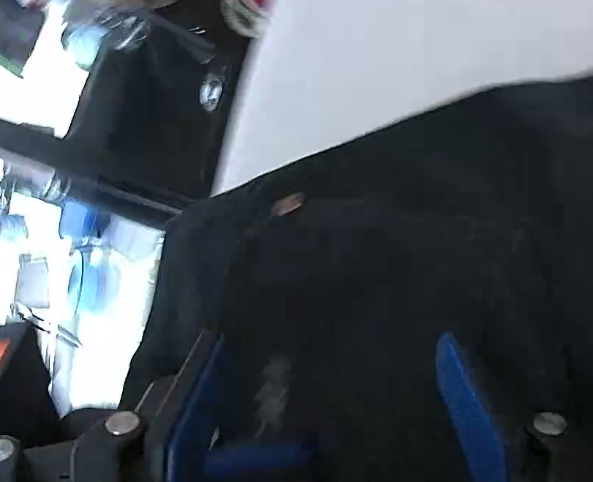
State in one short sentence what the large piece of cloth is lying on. The cloth is lying on a white surface.
From this vantage point, how far off is the point at [125, 212]? Answer in cm. 126.2
Which one is deeper in the image, the jeans at [585, 224] or the point at [575, 14]? point at [575, 14]
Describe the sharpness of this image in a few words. Blurry and soft
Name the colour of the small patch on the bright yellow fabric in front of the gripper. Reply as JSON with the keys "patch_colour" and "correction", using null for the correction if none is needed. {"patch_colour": "brown", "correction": "The fabric is black or very dark, not bright yellow."}
